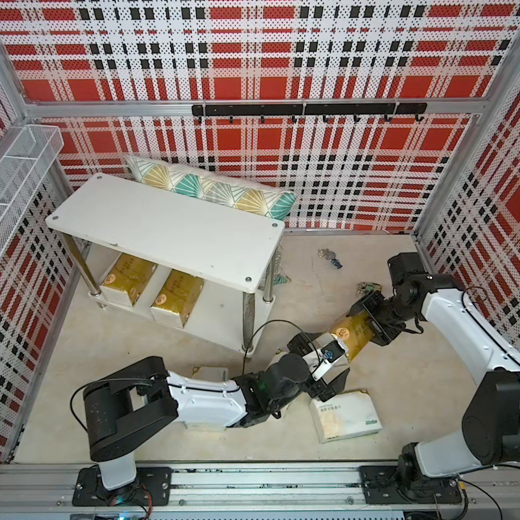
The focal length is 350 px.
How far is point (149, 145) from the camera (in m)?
1.026
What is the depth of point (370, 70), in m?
0.865
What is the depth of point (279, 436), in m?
0.817
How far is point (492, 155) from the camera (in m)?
0.932
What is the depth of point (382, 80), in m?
0.885
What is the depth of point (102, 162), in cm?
106.8
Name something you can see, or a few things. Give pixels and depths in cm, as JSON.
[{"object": "geometric patterned pillow", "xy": [270, 203], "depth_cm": 78.3}, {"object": "aluminium base rail", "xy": [93, 506], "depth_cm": 72.7}, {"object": "white two-tier shelf", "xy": [206, 269], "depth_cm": 69.4}]
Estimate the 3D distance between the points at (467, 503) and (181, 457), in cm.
59.9
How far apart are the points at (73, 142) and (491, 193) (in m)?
1.153
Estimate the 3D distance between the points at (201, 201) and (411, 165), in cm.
68.6
